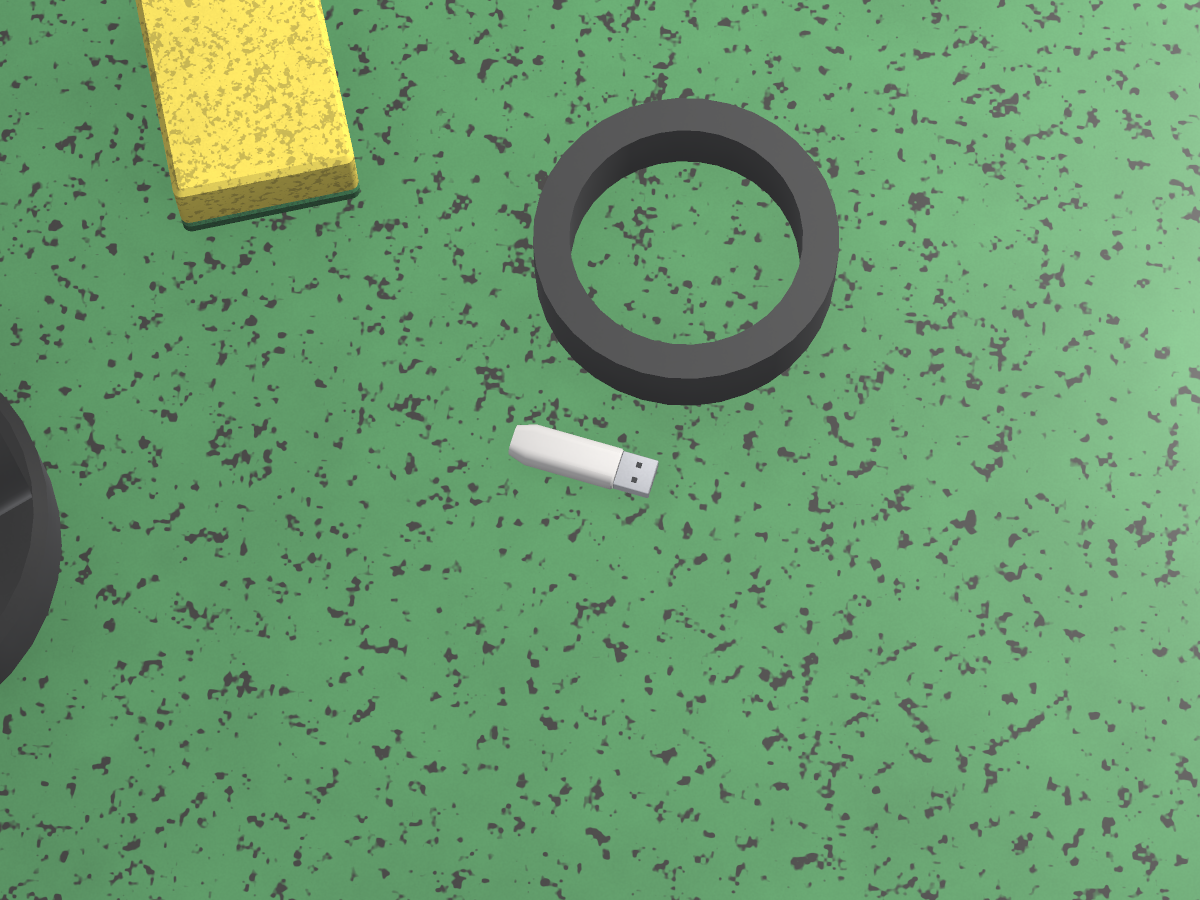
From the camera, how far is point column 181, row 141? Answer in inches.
45in

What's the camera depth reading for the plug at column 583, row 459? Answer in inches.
44in

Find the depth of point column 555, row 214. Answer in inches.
45in

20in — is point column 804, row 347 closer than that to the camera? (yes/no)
no

